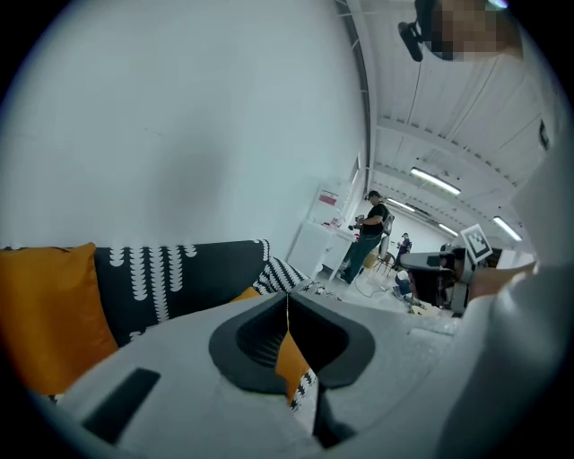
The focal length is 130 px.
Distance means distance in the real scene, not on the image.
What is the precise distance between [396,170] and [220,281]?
4422 millimetres

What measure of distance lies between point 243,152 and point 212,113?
209mm

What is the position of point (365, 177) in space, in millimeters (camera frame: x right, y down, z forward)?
(2511, -1574, 3826)

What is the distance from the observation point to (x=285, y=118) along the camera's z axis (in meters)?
0.620

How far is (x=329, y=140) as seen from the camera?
109.2 cm

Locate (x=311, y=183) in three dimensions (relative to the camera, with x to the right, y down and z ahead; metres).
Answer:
(0.217, -0.386, 1.145)

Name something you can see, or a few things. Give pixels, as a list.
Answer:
- person [365, 235]

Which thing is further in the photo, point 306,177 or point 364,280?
point 364,280

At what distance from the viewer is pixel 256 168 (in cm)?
63.4

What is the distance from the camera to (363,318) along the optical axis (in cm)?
6.2

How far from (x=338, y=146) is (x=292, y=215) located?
3.179 ft

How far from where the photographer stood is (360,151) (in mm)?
2215

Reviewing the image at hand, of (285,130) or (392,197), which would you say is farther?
(392,197)

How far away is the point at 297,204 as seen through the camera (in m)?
1.095

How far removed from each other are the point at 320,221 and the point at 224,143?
98.9 centimetres

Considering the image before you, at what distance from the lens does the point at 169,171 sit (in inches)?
13.47

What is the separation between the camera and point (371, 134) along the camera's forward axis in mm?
1944

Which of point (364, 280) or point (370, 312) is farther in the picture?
point (364, 280)
